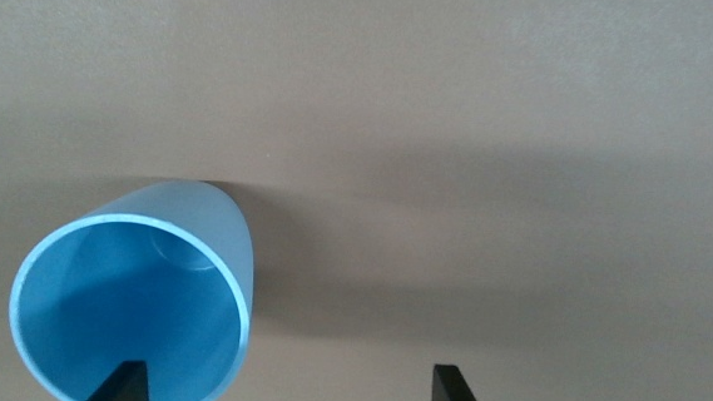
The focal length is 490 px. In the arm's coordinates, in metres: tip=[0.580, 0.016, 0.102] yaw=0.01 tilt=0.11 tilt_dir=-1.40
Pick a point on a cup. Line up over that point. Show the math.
Cup: pixel (135, 310)
Where the gripper would land: (301, 266)
Gap right in the picture: about -0.076 m
Gap up in the picture: about -0.005 m
Picture right, in the arm's axes = (cos(yaw), sin(yaw)) = (cos(0.01), sin(0.01)) = (1.000, 0.010)
Picture up, in the arm's axes = (-sin(yaw), cos(yaw)) = (-0.010, 1.000)
Move = gap right * picture right + gap up * picture up = -0.076 * (1.000, 0.010) + (-0.005) * (-0.010, 1.000) = (-0.076, -0.006) m
New position = tip + move = (0.580, 0.016) + (-0.076, -0.006) = (0.504, 0.010) m
Length of the move = sqrt((-0.076)^2 + (-0.006)^2) = 0.076 m
Lined up to begin with (within 0.02 m)? 0.076 >= 0.02, so no
